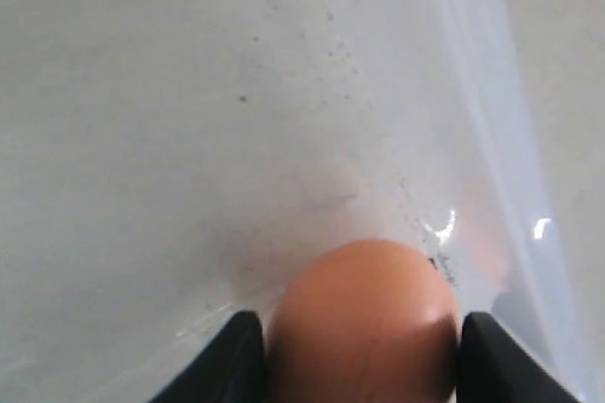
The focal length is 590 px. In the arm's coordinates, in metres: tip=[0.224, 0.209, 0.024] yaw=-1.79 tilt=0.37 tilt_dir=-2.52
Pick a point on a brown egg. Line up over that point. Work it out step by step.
Brown egg: pixel (361, 340)
Going straight down, the gripper lands at: (363, 354)
Gap right in the picture ≈ -0.003 m
Gap up in the picture ≈ 0.012 m
Picture right, in the arm's axes = (cos(yaw), sin(yaw)) = (cos(-1.79), sin(-1.79)) = (-0.217, -0.976)
Picture up, in the arm's axes = (-sin(yaw), cos(yaw)) = (0.976, -0.217)
Move = gap right × picture right + gap up × picture up = -0.003 × (-0.217, -0.976) + 0.012 × (0.976, -0.217) = (0.012, 0.000) m
Target = tip + move = (0.224, 0.209) + (0.012, 0.000) = (0.236, 0.209) m
Length of the move = √(0.012² + 0.000²) = 0.012 m
Lined up before the move (within 0.02 m)? 0.012 < 0.02, so yes
